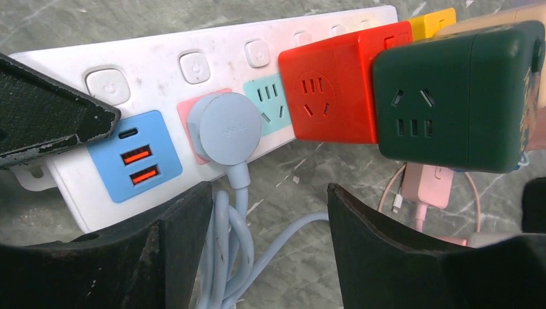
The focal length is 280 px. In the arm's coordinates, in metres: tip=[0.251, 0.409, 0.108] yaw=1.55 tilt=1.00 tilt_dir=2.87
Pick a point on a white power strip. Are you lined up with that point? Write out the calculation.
White power strip: pixel (145, 73)
Where the gripper would land if lowered vertically: (230, 183)
Gap right in the picture ≈ -0.061 m
Gap up in the picture ≈ 0.054 m
Picture right, in the arm's axes = (cos(yaw), sin(yaw)) = (cos(1.55), sin(1.55)) = (0.021, 1.000)
Picture up, in the arm's axes = (-sin(yaw), cos(yaw)) = (-1.000, 0.021)
Move = gap right × picture right + gap up × picture up = -0.061 × (0.021, 1.000) + 0.054 × (-1.000, 0.021) = (-0.055, -0.060) m
Goal = tip + move = (0.251, 0.409) + (-0.055, -0.060) = (0.196, 0.349) m
Distance to move = √((-0.055)² + (-0.060)²) = 0.081 m
Lined up (within 0.02 m)? 0.081 ≥ 0.02, so no
